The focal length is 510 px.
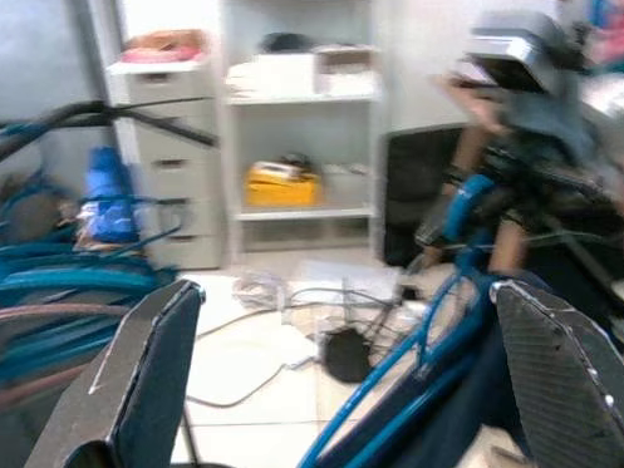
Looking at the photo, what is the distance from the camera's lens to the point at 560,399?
0.271ft

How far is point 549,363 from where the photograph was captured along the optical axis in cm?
8.6

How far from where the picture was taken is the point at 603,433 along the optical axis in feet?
0.236

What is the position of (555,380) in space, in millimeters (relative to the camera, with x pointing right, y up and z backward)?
(40, -24, -84)

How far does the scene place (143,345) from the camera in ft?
0.261

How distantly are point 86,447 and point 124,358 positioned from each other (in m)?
0.015

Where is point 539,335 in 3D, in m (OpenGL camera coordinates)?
(0.041, -0.018, -0.091)

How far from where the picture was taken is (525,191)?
0.324 metres

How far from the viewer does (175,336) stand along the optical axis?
0.089 m

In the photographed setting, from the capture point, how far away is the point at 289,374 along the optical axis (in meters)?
1.357

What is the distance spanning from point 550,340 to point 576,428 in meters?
0.015

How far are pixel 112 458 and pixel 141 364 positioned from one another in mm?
14

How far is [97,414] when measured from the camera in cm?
6.8

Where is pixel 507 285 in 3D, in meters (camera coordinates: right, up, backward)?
(0.043, -0.011, -0.112)

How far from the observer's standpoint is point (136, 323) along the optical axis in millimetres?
86
